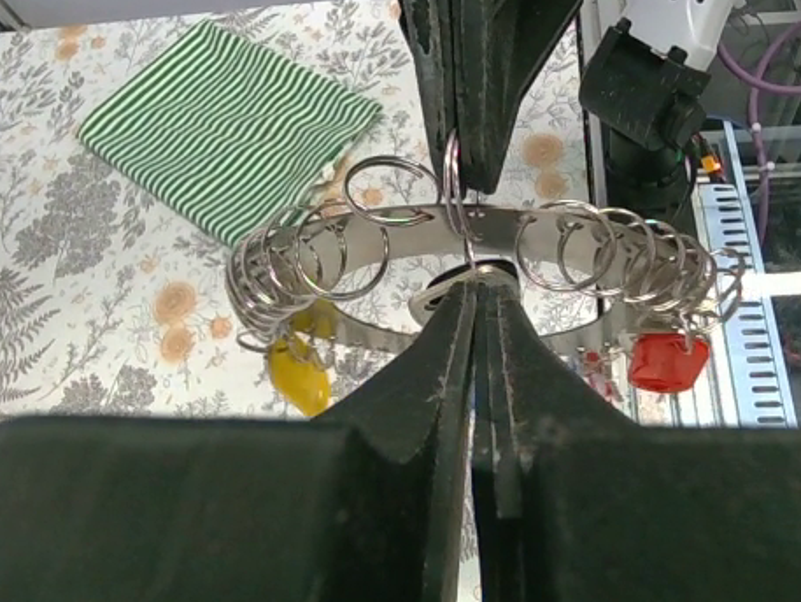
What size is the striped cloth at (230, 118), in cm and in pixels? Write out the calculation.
Actual size ≈ 19.3 cm
Opposite edges: (169, 204), (277, 53)
Size in the image = √((277 − 169)² + (204 − 53)²) = 186 px
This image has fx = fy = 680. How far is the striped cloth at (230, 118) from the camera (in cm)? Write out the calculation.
Distance from the camera = focal length × actual size / size in the image = 680 × 19.3 / 186 = 70.6 cm
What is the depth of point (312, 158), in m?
0.650
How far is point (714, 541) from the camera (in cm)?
3.0
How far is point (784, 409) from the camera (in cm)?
48.6
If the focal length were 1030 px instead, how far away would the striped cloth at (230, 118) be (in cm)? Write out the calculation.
Distance from the camera = focal length × actual size / size in the image = 1030 × 19.3 / 186 = 106.9 cm
